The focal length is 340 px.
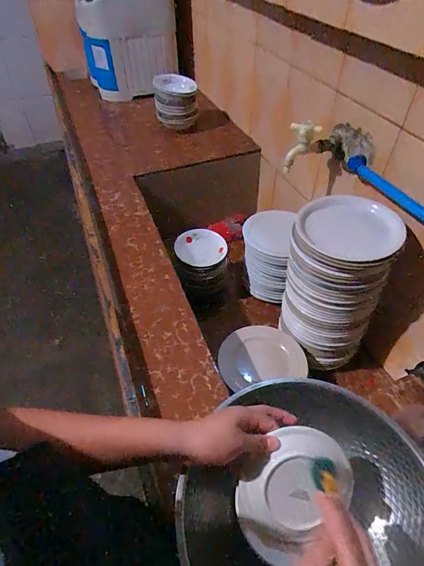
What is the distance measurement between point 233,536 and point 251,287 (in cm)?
66.7

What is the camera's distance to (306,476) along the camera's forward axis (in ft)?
1.342

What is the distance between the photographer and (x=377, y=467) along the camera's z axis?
48.0 centimetres

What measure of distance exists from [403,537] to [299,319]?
0.463 metres

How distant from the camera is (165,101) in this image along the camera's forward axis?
3.858 ft

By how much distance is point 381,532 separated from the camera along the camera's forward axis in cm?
44.3

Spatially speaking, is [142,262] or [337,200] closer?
[337,200]

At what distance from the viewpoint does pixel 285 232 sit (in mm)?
899

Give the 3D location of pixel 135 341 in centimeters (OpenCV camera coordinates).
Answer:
(-14.6, 11.0, 65.4)

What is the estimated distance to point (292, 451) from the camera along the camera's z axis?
41.4 centimetres

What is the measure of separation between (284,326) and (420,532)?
0.515 m

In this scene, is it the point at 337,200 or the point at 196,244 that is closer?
the point at 337,200

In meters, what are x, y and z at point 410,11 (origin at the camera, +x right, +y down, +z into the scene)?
(0.284, -0.388, 0.492)

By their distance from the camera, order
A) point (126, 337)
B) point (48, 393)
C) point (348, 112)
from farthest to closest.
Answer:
point (348, 112), point (126, 337), point (48, 393)

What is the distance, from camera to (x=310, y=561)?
1.000 feet

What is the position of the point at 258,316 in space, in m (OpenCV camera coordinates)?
(0.142, 0.102, 1.042)

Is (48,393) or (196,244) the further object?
(196,244)

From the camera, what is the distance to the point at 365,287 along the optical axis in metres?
0.662

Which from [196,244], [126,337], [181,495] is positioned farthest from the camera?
[196,244]

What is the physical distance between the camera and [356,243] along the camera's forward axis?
0.689 metres

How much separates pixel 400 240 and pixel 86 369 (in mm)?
607

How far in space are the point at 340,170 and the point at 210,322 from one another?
1.775 feet

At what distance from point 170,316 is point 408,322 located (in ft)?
1.756
